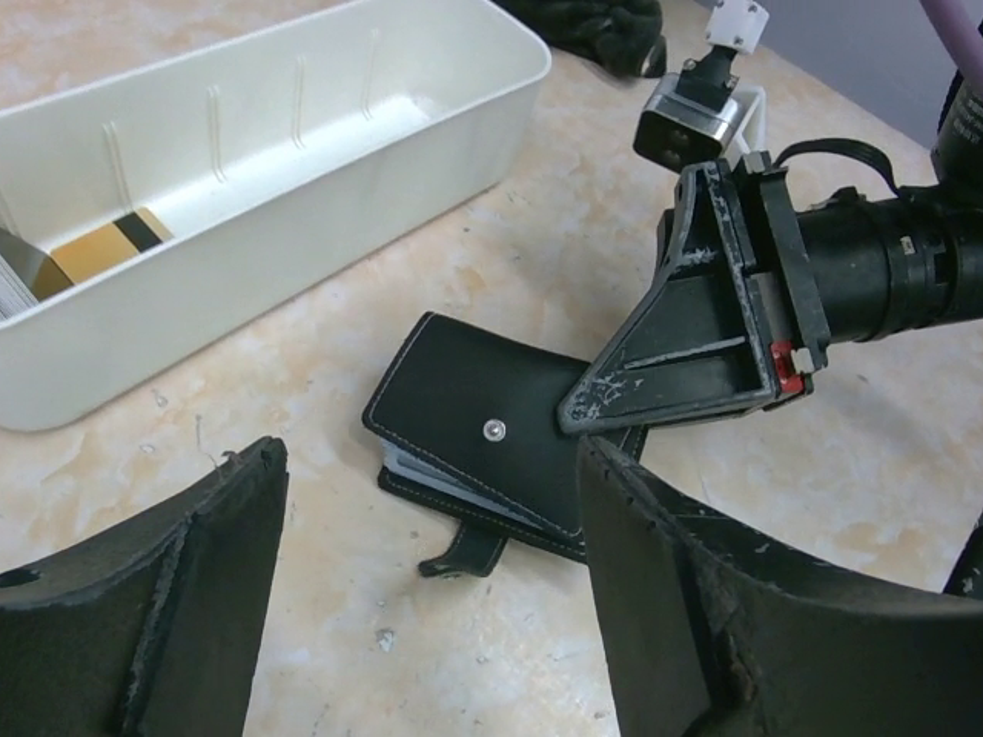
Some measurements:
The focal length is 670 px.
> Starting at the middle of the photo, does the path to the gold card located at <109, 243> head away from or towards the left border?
Towards.
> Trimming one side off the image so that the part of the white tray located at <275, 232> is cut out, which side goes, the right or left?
Left.
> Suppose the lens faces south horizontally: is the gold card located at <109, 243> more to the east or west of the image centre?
East.
